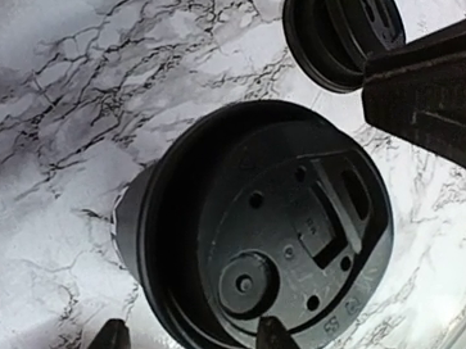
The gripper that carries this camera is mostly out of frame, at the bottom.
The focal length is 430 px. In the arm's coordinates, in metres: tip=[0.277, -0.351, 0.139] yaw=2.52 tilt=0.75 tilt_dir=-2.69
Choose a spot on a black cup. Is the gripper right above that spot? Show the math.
Black cup: at (259, 218)
Where the gripper would land: (166, 318)
Gap right in the image ≈ 0.025 m
Gap up in the image ≈ 0.027 m
Image right, in the arm's axes = (cos(yaw), sin(yaw)) = (cos(2.52), sin(2.52)) = (-0.813, 0.582)
Image up, in the arm's axes = (-sin(yaw), cos(yaw)) = (-0.582, -0.813)
Move = gap right × image right + gap up × image up = 0.025 × (-0.813, 0.582) + 0.027 × (-0.582, -0.813) = (-0.036, -0.007) m
Target = tip + move = (0.277, -0.351) + (-0.036, -0.007) = (0.241, -0.358) m
Distance to move = √((-0.036)² + (-0.007)²) = 0.037 m
Lined up (within 0.02 m)? 0.037 ≥ 0.02, so no
